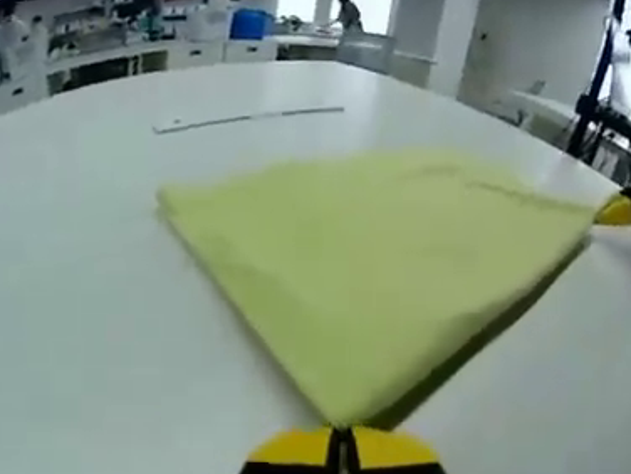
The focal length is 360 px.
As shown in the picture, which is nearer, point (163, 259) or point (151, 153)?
point (163, 259)

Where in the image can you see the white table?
(4, 338)

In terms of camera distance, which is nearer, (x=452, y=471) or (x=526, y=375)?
(x=452, y=471)

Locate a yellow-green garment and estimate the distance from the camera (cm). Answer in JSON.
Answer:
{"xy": [373, 254], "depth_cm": 21.7}

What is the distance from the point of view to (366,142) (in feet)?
1.408

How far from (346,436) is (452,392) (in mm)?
63

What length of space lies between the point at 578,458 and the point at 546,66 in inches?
196.82

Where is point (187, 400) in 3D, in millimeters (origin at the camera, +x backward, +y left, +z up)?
(-134, 56, -68)

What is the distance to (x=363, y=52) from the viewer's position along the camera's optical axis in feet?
8.386

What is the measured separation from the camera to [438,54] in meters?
3.775

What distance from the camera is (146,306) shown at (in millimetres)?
175

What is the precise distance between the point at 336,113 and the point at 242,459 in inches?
20.15

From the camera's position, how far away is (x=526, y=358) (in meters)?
0.166

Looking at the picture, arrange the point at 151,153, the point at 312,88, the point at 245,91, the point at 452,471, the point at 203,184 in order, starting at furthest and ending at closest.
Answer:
the point at 312,88 → the point at 245,91 → the point at 151,153 → the point at 203,184 → the point at 452,471

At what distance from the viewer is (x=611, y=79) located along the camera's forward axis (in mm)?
596

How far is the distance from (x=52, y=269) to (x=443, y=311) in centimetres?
24.7

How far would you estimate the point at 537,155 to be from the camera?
0.552m

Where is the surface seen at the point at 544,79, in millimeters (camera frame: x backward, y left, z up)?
(-3577, -2881, 2152)

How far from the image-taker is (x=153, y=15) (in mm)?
4682
